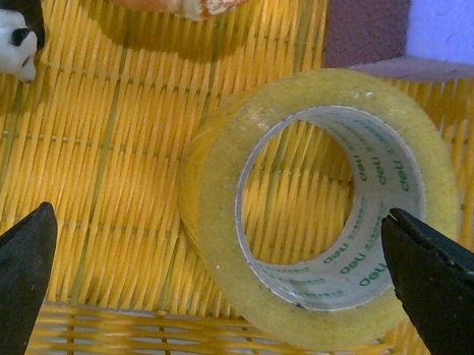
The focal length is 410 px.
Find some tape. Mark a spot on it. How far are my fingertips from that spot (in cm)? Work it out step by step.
Where the fingertips would meet: at (213, 219), depth ≈ 10.2 cm
Tape: at (332, 301), depth ≈ 16.2 cm
Ahead = object depth - fingertip depth = 16.2 - 10.2 = 6.0 cm
Right of the fingertips ≈ 5.3 cm
Down from the fingertips ≈ 4.6 cm
Distance = √(ahead² + right² + down²) = √(6.0² + 5.3² + 4.6²) = 9.2 cm
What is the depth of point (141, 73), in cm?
20.0
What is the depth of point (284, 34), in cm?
21.0
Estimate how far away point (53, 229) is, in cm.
10.1
